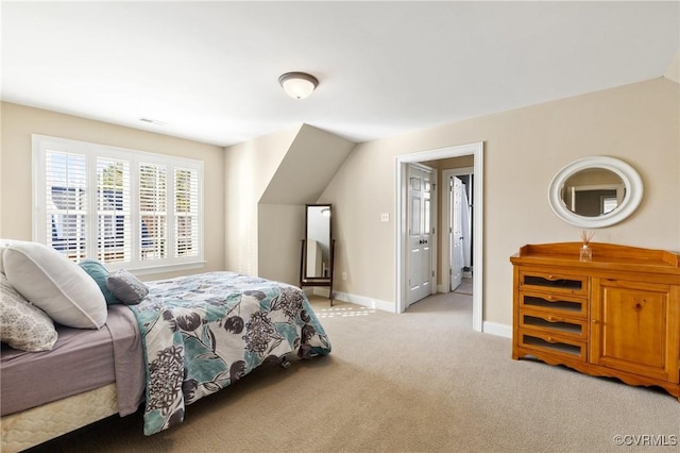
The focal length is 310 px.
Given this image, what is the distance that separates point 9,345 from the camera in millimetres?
1393

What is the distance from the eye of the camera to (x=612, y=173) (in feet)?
8.86

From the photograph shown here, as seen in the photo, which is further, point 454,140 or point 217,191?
point 217,191

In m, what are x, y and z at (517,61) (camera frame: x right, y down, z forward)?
(1.30, -1.21, 2.26)

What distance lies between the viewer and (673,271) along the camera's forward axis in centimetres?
212

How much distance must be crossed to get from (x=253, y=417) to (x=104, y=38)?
2.61 m

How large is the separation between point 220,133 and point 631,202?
14.9 feet

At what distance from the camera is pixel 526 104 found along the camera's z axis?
10.1 ft

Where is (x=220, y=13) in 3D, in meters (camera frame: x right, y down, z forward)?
(-0.68, -1.22, 1.76)

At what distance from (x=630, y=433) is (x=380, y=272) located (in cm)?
284

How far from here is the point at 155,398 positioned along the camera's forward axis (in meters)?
1.67

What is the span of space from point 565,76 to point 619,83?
1.86 ft

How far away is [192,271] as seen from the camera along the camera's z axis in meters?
4.60

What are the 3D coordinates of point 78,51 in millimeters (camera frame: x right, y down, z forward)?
(-1843, -1230, 2170)

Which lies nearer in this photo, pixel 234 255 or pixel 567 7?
pixel 567 7

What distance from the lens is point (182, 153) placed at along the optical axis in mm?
4496

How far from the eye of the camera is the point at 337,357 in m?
2.77

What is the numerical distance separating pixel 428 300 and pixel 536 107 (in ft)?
9.63

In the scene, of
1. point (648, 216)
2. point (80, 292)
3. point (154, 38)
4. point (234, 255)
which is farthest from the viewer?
point (234, 255)

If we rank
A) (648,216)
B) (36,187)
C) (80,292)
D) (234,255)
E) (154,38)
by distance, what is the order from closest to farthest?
(80,292)
(154,38)
(648,216)
(36,187)
(234,255)

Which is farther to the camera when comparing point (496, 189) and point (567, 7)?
point (496, 189)

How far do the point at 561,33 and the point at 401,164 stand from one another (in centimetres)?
227

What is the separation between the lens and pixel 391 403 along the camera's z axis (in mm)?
2070
